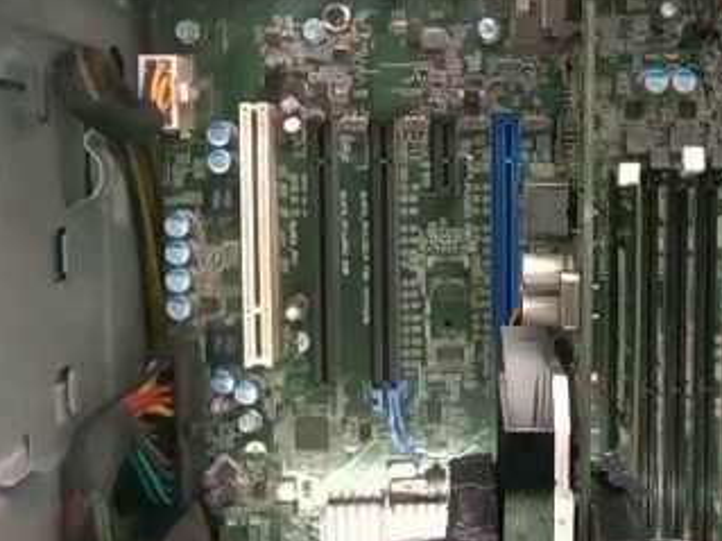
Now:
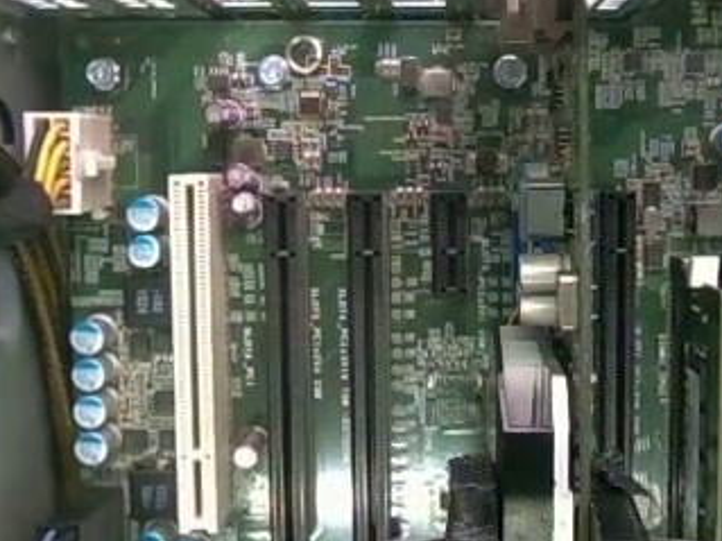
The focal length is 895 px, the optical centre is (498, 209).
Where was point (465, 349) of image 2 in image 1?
[455, 238]
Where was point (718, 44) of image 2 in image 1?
[643, 10]
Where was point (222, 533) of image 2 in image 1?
[274, 372]
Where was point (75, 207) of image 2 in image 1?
[174, 124]
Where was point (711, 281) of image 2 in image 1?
[634, 181]
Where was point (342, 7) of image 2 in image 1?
out of view
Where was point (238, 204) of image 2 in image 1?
[288, 126]
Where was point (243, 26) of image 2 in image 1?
out of view
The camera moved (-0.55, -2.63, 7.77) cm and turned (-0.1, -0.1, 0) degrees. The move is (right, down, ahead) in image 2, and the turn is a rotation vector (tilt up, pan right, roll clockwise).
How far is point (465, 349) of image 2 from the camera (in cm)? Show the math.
Same point in image 1: (455, 238)
Lens distortion: small
With the camera's turn undone = (455, 238) rotated by (0.1, 0.1, 0) degrees = (457, 236)
Shift in y = 236 - 349 = -113 px
Pixels from centre = 236 - 209 = 27 px
Depth = (focal length * move down - pixels from centre * move ahead) / shift = (895 * (-2.63) - 27 * 7.77) / (-113) = (-2353.85 - 209.79) / (-113) = -2563.64 / (-113) = 22.7 cm
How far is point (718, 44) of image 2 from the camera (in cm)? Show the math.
Same point in image 1: (643, 10)
Lens distortion: small
With the camera's turn undone = (643, 10) rotated by (0.1, 0.1, 0) degrees = (645, 8)
Shift in x = 645 - 718 = -73 px
Pixels from centre = 645 - 498 = 147 px
Depth = (focal length * move right - pixels from centre * move ahead) / shift = (895 * (-0.55) - 147 * 7.77) / (-73) = (-492.25 - 1142.19) / (-73) = -1634.44 / (-73) = 22.4 cm
